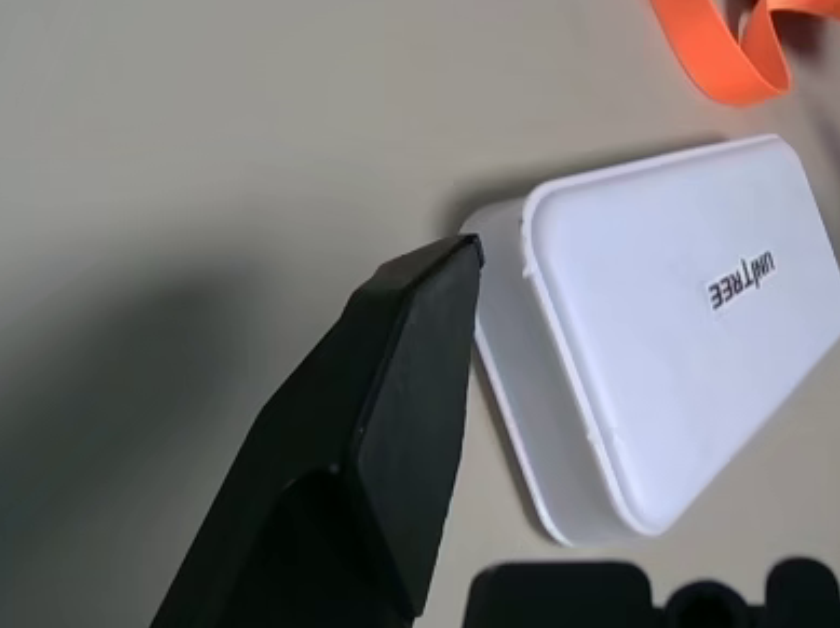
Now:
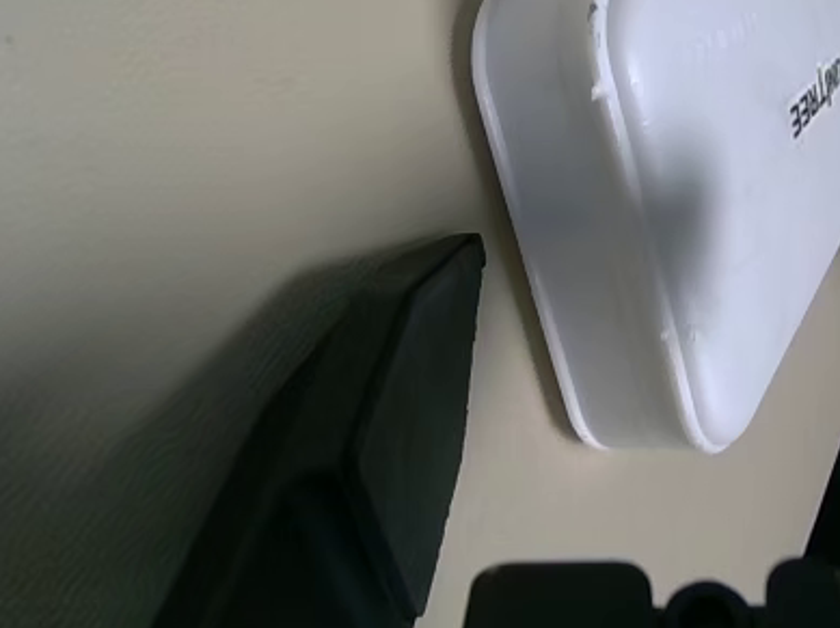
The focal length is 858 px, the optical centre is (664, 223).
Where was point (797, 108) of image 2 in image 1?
[717, 287]
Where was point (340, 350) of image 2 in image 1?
on the gripper
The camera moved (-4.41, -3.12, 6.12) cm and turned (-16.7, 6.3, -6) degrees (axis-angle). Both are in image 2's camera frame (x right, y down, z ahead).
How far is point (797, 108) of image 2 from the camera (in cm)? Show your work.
Same point in image 1: (717, 287)
Lens distortion: small
Without the rotation = (717, 287) rotated by (16.7, -6.3, 6) degrees = (628, 34)
Disparity in x = 628 - 797 = -169 px
Pixels from centre = 628 - 664 = -36 px
Depth = (focal length * move right - pixels from centre * move ahead) / disparity = (858 * (-4.41) - (-36) * 6.12) / (-169) = (-3783.78 - (-220.32)) / (-169) = -3563.46 / (-169) = 21.1 cm
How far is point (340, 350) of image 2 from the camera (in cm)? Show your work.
Same point in image 1: it moves with the camera, so can't triangulate
Depth ≈ 9.2 cm
